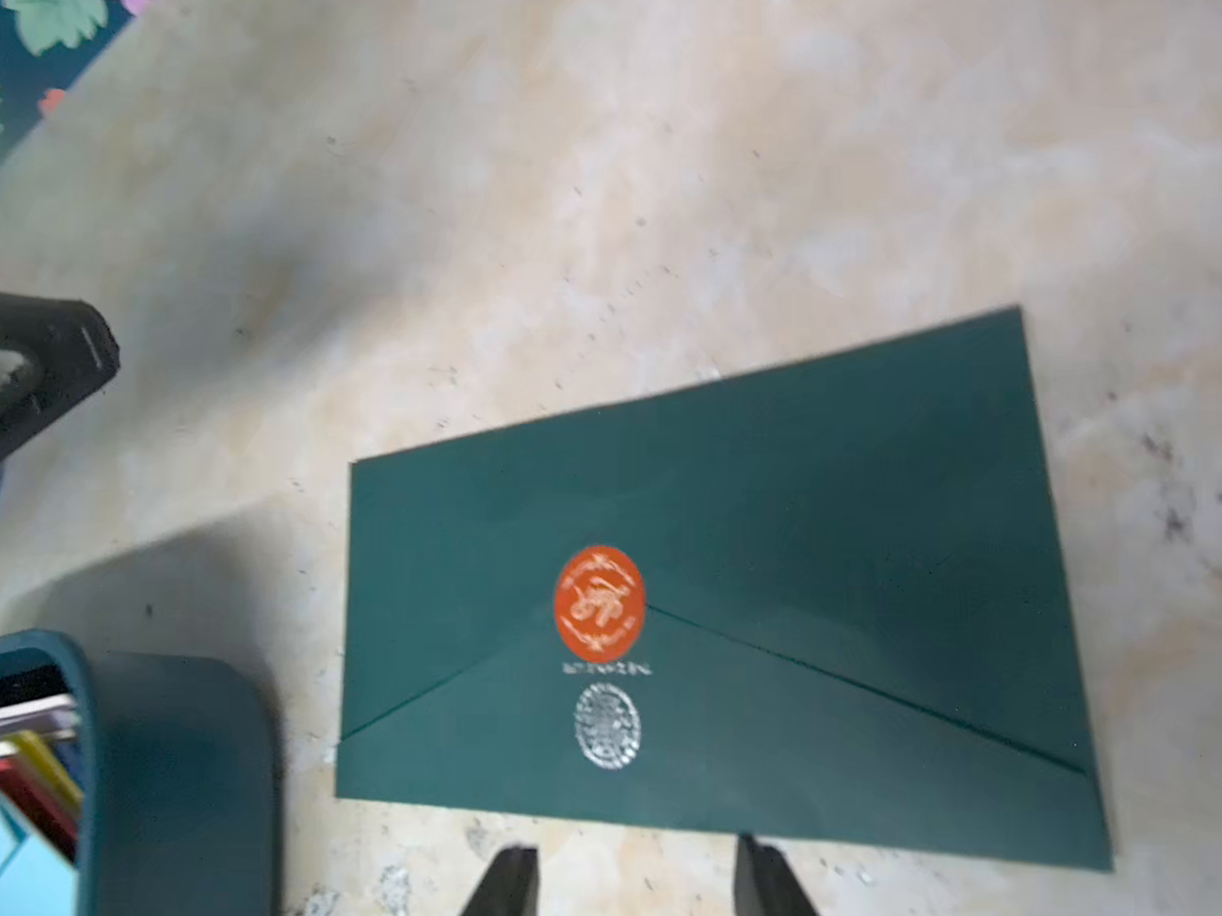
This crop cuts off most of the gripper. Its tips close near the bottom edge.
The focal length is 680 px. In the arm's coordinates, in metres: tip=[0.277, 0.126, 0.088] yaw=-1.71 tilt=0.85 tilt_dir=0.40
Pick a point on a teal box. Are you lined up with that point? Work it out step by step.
Teal box: at (171, 852)
Going straight down, the gripper lands at: (776, 804)
Offset right in the image ≈ -0.170 m
Offset up in the image ≈ -0.022 m
Image right, in the arm's axes = (cos(yaw), sin(yaw)) = (cos(-1.71), sin(-1.71)) = (-0.139, -0.990)
Image up, in the arm's axes = (-sin(yaw), cos(yaw)) = (0.990, -0.139)
Move = offset right × image right + offset up × image up = -0.170 × (-0.139, -0.990) + (-0.022) × (0.990, -0.139) = (0.002, 0.171) m
Target = tip + move = (0.277, 0.126) + (0.002, 0.171) = (0.279, 0.297) m
Distance to move = √(0.002² + 0.171²) = 0.171 m
Lined up (within 0.02 m)? 0.171 ≥ 0.02, so no
